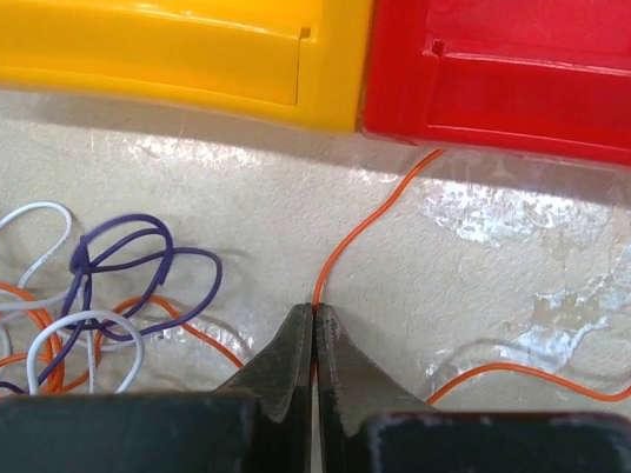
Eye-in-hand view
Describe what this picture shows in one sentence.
A dark two-fingered gripper is closed around a thin orange cord above a worn, pale surface, with a tangle of purple, white and orange cords to the left and yellow and red plastic bins at the top.
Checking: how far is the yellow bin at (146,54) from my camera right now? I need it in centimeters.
11.9 centimetres
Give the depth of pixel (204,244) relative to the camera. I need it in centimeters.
15.5 centimetres
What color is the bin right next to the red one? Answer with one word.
Yellow
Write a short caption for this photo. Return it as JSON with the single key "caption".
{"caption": "A gripper pinching an orange cord near colorful plastic bins"}
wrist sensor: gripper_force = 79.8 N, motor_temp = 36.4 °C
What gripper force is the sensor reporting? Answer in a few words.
79.8 N
